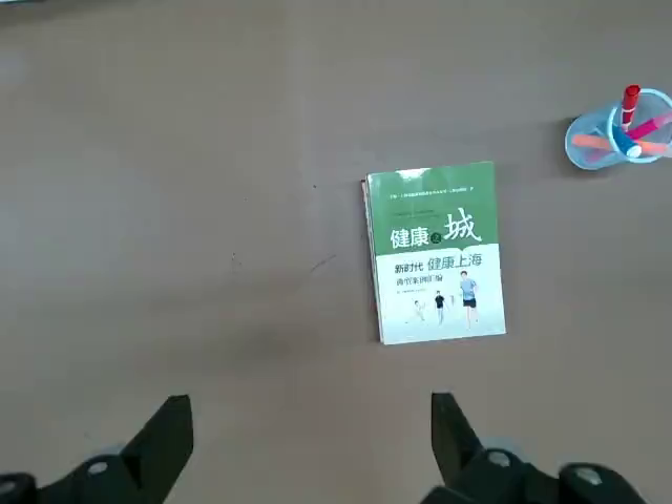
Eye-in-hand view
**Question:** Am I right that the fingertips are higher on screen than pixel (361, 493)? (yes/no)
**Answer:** Yes.

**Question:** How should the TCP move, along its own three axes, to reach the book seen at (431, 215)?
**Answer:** Right by 135 millimeters, then up by 60 millimeters, then forward by 412 millimeters.

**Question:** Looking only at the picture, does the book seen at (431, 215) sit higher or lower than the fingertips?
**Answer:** Higher.

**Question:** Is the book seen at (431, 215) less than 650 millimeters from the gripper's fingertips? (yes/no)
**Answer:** Yes.

